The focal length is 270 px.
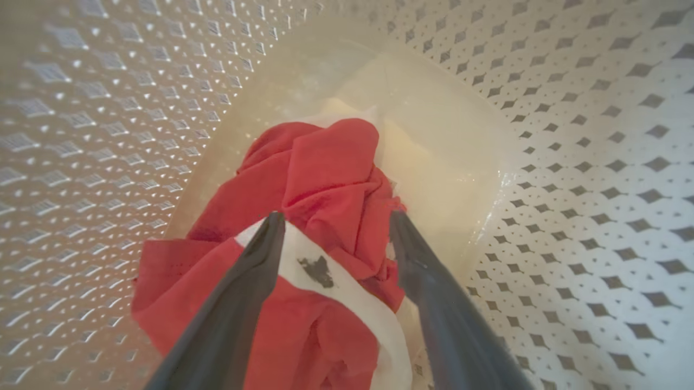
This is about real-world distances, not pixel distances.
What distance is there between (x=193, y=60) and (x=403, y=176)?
0.129 metres

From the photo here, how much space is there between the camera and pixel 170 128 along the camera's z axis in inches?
5.08

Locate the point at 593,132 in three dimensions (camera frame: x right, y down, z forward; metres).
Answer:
(0.099, -0.022, 0.102)

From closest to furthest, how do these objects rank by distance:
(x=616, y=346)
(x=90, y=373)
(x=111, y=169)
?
(x=616, y=346), (x=111, y=169), (x=90, y=373)

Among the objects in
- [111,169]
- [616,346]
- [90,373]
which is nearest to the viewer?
[616,346]

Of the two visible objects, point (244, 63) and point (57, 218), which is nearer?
point (57, 218)

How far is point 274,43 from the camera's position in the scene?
0.452 feet

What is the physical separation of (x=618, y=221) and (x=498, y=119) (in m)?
0.067

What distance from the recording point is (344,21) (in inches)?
5.16

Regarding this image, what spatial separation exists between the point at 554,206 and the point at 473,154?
52 mm

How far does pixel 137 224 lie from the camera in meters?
0.141

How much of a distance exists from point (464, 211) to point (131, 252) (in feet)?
0.646

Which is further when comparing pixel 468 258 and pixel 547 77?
pixel 468 258

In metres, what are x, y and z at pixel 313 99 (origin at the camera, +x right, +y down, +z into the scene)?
(-0.021, -0.056, 0.169)

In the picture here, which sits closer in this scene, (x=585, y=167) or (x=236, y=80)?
(x=585, y=167)

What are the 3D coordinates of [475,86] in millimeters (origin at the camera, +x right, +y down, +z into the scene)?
(65, -50, 130)

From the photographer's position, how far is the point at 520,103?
0.390 ft

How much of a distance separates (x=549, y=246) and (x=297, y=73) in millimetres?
167

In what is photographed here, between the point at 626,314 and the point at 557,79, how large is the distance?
3.61 inches

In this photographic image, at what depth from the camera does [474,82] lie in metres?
0.128

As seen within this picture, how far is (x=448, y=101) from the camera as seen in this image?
0.490 feet

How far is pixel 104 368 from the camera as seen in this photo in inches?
5.51

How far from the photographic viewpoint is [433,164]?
170 millimetres
